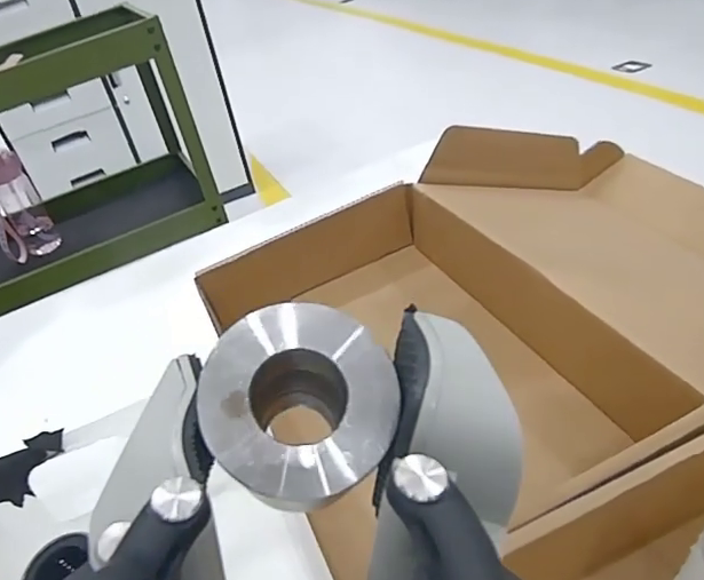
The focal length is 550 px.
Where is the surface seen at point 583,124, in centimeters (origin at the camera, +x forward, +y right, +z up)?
(206.4, 80.9, 58.9)

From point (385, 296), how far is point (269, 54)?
3.544m

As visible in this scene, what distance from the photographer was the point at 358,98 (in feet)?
8.903

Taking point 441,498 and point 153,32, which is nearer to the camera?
point 441,498

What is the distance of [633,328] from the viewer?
0.328 meters

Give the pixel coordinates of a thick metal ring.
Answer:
(299,405)

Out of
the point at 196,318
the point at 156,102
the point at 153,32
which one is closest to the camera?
the point at 196,318

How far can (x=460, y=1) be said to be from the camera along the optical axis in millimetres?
3815

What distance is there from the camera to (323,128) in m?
2.480

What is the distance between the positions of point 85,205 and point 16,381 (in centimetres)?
81.1

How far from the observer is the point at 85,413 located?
1.519ft

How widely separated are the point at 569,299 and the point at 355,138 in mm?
2068

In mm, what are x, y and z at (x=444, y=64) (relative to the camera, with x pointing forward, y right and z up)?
(2876, 434, 1114)

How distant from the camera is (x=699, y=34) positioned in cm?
260.1

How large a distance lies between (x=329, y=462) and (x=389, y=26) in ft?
12.761

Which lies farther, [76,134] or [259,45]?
[259,45]

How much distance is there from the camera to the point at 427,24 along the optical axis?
3520 millimetres

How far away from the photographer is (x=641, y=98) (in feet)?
7.039
